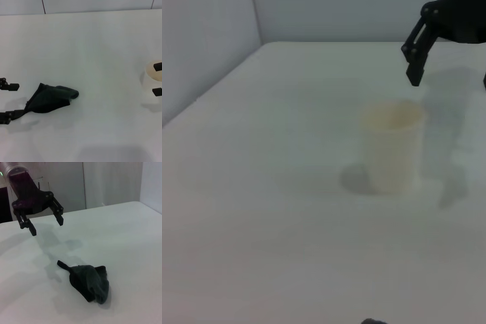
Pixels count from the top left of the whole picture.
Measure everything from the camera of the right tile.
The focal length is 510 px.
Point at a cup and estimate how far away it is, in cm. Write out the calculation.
Location: (391, 146)
Edges: (393, 101), (393, 193)
Span in the image = 193 − 101 = 92 px
True span ≈ 9.4 cm
Distance from the camera = focal length × true span / span in the image = 510 × 9.4 / 92 = 52.1 cm
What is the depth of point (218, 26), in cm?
83.6
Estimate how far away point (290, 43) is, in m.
0.98
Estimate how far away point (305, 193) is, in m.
0.54
